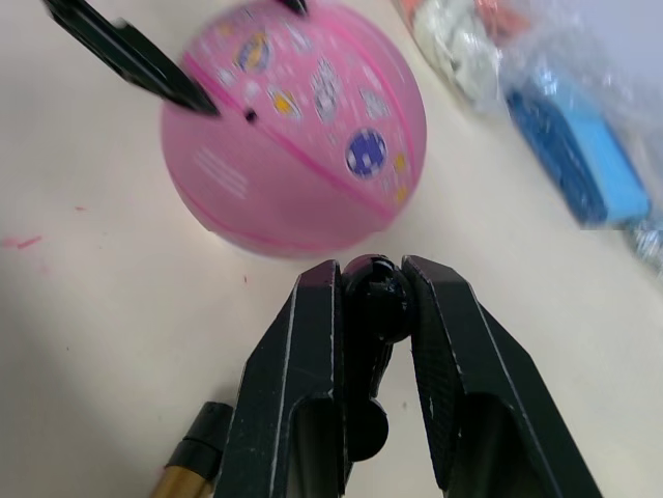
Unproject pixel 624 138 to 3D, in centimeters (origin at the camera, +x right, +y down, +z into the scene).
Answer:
(39.7, -14.6, 53.6)

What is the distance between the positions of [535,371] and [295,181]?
0.168 meters

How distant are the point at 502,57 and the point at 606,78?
19.5 cm

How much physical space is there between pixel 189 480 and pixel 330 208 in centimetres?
16.5

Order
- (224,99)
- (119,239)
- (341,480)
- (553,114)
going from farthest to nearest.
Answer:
(553,114) → (119,239) → (224,99) → (341,480)

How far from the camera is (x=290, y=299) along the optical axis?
77mm

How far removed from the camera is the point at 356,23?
22.5 centimetres

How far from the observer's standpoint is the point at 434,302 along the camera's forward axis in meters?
0.074

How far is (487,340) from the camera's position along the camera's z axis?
6.6 cm

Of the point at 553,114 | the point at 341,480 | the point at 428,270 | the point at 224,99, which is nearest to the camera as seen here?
the point at 341,480

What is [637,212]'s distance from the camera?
468 millimetres

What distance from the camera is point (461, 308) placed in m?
0.071

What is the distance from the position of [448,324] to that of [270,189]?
16.3 cm

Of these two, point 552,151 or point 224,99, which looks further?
point 552,151

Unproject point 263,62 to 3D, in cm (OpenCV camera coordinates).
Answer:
(-3.4, -9.2, 20.1)

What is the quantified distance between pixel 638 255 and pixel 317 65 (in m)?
0.488

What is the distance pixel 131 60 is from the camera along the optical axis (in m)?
0.178

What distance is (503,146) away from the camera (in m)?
0.502

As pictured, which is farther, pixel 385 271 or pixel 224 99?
pixel 224 99

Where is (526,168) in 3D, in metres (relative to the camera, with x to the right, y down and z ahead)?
(0.245, -0.097, 0.499)

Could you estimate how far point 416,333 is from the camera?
3.41 inches

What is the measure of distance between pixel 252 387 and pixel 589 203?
0.514m

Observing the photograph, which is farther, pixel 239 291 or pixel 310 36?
pixel 239 291
